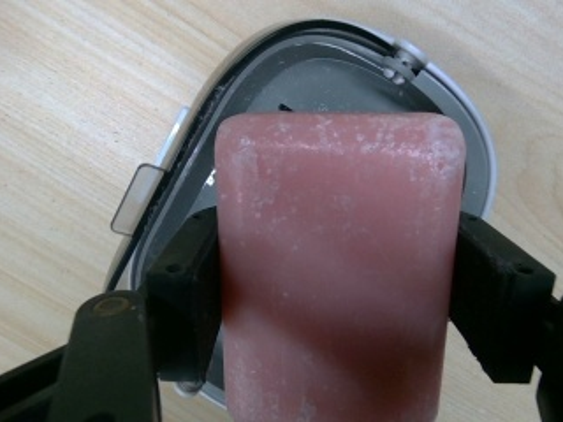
I'd like the distance from the camera to point (488, 62). Answer in a sentence.
Answer:
Point (488, 62) sits about 136 millimetres away.
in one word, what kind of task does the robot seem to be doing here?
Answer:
grasping
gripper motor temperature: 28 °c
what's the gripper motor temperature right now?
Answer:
28 °c
Kindly provide the distance between point (488, 62) and the pink soap bar located at (336, 255). Tell me briefly.
Answer:
About 111 millimetres apart.
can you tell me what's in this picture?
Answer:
a black gripper has a pinkish-red rounded block between its fingers, above an open grey container with a clear latch on a light wood-grain surface.
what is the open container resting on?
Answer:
the container is resting on a light wood-grain surface.
Estimate the camera's range to the pink soap bar located at (336, 255). Tell me briefly.
Answer:
Around 72 millimetres.
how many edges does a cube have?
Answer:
twelve edges
